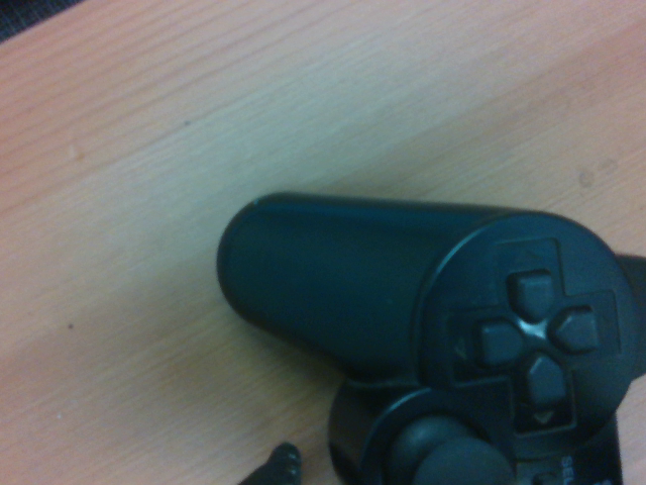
what is distance of the spot at (196, 400) to the camera
I need it in centimetres. Answer in JSON.
Answer:
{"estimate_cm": 16.0}
Find the distance between the spot at (196, 400) and the spot at (85, 40). I need it in centimetres. Answer in JSON.
Answer:
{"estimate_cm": 9.7}
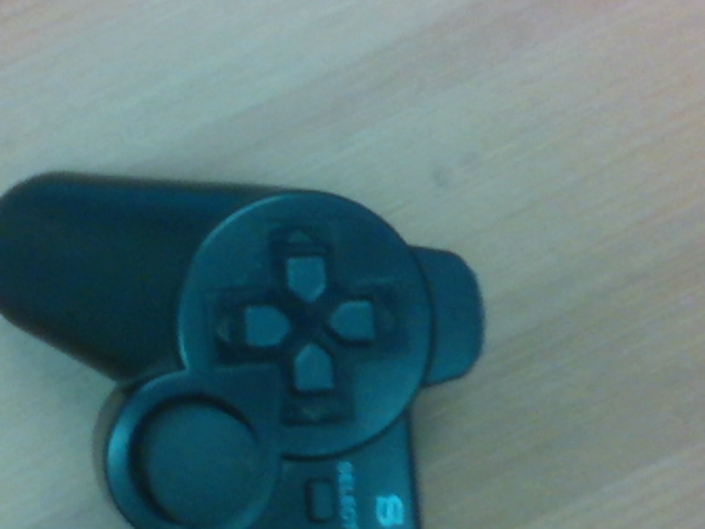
what is distance of the spot at (208, 364) to the camera
I need it in centimetres. Answer in JSON.
Answer:
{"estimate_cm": 18.5}
Find the distance between the spot at (95, 398) and the spot at (421, 34). I need it in centimetres. Answer in JSON.
Answer:
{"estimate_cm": 9.3}
